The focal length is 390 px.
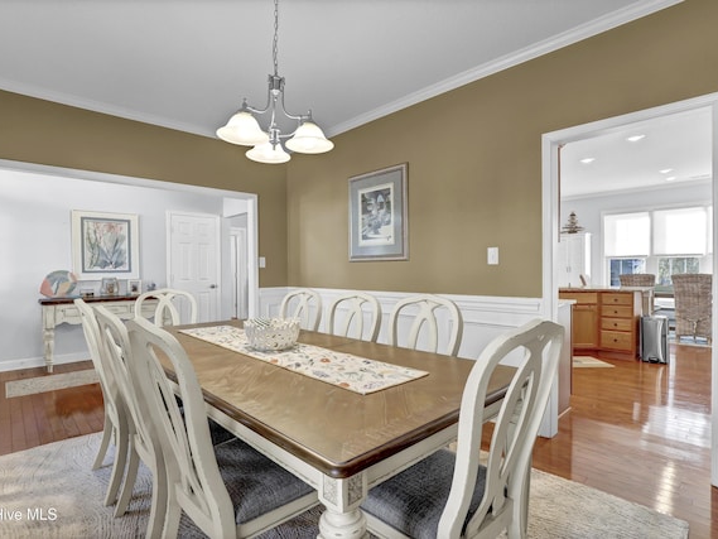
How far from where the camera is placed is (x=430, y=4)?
218cm

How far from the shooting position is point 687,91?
6.93 ft

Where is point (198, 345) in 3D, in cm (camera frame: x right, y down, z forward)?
(-86, 41, 205)

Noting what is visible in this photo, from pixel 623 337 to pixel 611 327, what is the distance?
0.59ft

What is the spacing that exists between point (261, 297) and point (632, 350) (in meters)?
4.56

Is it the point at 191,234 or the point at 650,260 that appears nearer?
the point at 191,234

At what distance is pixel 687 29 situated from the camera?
212cm

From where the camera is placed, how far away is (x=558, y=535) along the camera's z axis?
5.48ft

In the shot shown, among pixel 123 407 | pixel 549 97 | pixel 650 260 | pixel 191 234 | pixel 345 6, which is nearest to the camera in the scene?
pixel 123 407

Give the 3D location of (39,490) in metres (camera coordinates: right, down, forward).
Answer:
(-1.65, 1.14, 1.94)

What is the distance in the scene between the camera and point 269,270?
4.50m

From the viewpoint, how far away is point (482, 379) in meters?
0.88

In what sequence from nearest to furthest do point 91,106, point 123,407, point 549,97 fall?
point 123,407, point 549,97, point 91,106

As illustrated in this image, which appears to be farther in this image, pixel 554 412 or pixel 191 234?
pixel 191 234

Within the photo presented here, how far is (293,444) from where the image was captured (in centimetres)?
93

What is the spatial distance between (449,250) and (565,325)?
1012 millimetres

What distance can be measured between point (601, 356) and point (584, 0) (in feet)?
14.1

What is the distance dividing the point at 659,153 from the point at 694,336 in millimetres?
2738

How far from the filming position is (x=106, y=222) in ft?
16.1

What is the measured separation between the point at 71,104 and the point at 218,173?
135cm

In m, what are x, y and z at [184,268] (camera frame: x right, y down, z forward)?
(-2.62, -0.02, 5.74)

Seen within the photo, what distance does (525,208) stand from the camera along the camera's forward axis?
2.70m

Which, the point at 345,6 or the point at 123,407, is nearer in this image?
the point at 123,407
